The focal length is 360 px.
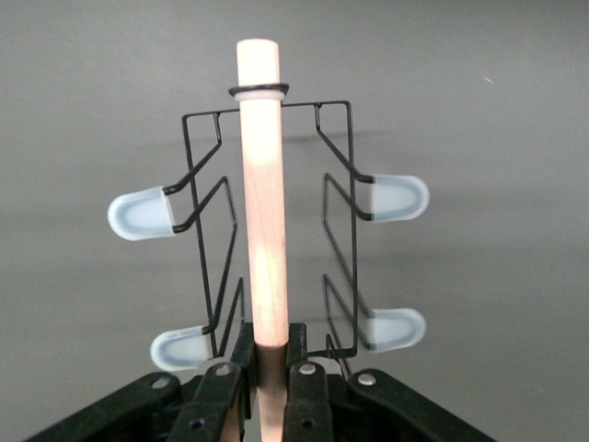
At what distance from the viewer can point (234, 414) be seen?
10.4 cm

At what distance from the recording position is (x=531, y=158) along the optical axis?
0.440m

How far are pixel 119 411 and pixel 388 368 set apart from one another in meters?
0.490

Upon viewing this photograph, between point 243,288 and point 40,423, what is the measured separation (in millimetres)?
386

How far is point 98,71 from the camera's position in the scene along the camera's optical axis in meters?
0.401

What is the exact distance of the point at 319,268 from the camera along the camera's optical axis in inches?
18.72

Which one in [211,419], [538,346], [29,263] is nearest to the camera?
[211,419]

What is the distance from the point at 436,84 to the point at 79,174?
441mm

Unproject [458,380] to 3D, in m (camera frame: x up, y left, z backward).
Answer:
(-0.234, -0.242, -0.531)

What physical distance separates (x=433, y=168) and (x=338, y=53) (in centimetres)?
17.8

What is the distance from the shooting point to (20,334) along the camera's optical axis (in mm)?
493

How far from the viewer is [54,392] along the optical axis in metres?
0.521

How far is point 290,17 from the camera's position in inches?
15.35

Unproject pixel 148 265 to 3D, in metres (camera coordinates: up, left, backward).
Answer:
(-0.054, 0.196, -0.468)

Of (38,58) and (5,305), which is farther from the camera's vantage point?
(5,305)

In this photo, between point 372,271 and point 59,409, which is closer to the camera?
point 372,271

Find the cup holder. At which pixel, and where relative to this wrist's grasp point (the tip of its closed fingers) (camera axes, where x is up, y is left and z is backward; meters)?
[353,258], offset (0.018, -0.085, -0.308)

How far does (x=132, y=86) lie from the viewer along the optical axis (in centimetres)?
40.6
